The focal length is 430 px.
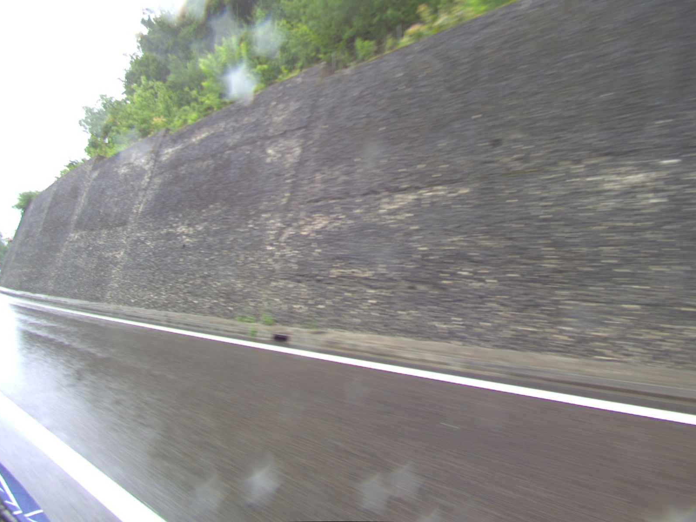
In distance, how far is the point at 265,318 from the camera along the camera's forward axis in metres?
10.2

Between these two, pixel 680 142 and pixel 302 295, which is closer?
pixel 680 142

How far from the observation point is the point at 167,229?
1553 cm

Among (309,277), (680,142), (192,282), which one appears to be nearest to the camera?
(680,142)

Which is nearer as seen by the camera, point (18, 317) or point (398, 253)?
point (398, 253)

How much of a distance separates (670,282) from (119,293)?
17.0m

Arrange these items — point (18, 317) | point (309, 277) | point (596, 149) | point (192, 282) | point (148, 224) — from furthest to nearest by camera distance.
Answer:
point (148, 224), point (18, 317), point (192, 282), point (309, 277), point (596, 149)

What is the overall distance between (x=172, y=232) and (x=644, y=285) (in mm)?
13746

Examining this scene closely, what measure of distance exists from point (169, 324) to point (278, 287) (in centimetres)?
383

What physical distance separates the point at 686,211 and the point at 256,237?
29.4 ft

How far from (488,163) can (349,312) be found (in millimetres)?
3795

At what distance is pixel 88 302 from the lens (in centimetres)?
1850

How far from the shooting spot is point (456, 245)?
301 inches

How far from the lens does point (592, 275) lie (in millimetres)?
6153

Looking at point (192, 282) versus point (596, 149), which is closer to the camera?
point (596, 149)

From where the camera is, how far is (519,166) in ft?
23.9

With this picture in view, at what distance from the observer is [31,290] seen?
26969 mm

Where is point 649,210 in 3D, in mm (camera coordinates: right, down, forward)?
(4081, -667, 5927)

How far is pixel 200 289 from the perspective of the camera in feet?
41.6

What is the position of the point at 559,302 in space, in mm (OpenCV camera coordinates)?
(3071, 578, 6341)

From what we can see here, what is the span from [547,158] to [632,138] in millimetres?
1163

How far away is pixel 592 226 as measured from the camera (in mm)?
6299

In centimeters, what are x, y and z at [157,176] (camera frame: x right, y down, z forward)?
(-773, -333, 1753)
